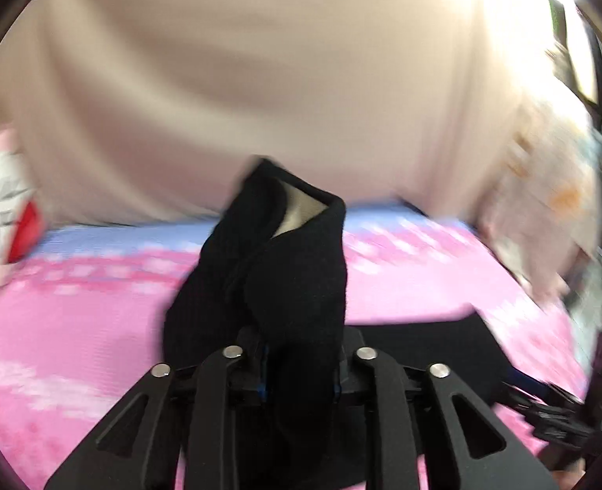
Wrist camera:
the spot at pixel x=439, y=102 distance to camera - 36 cm
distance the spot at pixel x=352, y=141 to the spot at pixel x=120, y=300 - 46 cm
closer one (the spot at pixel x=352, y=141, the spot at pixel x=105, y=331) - the spot at pixel x=105, y=331
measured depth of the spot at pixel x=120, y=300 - 29 cm
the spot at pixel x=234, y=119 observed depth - 31 cm
